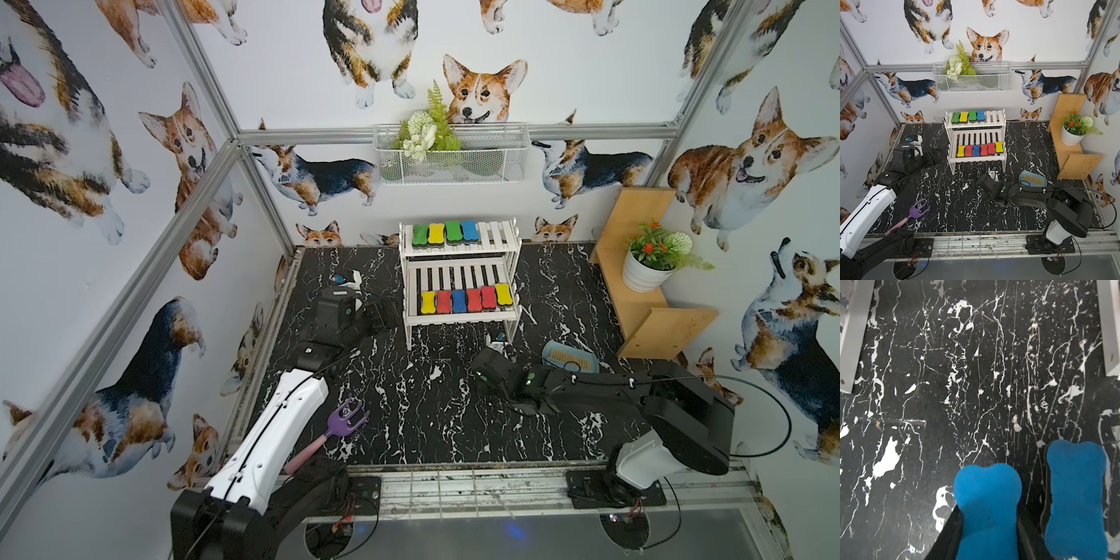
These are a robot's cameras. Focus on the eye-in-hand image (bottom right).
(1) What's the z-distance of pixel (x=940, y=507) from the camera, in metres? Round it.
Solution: 0.15
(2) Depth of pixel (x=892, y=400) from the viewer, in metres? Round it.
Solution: 0.19
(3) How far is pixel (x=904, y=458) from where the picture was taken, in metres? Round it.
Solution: 0.17
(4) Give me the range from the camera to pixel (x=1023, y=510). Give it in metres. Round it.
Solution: 0.08
